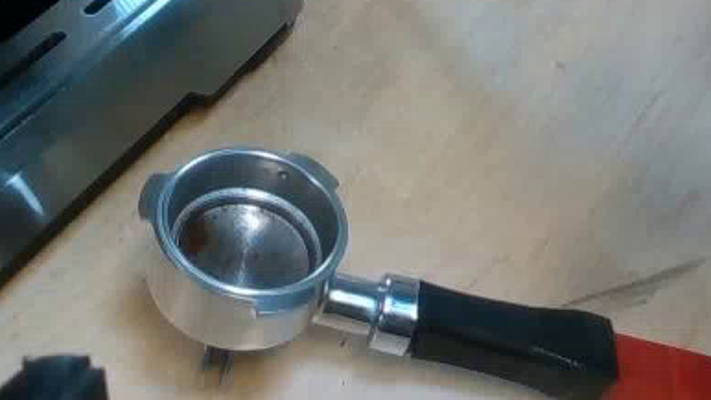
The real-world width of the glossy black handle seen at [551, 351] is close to 2.4 centimeters.
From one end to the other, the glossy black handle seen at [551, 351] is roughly 6.8 centimeters.
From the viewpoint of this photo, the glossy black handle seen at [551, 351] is 36.5 centimeters away.
